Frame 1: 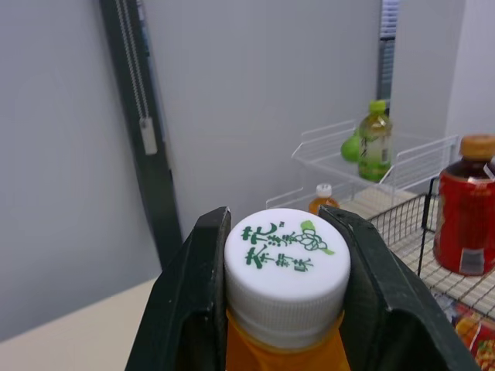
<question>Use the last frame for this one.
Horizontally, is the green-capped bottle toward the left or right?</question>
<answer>right</answer>
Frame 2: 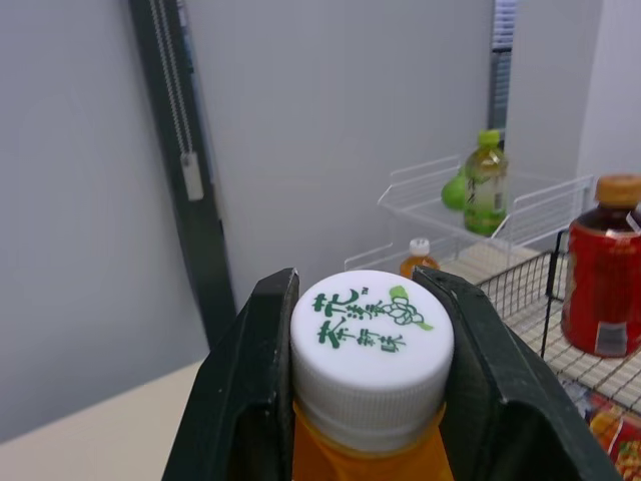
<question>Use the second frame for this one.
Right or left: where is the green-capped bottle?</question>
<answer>right</answer>
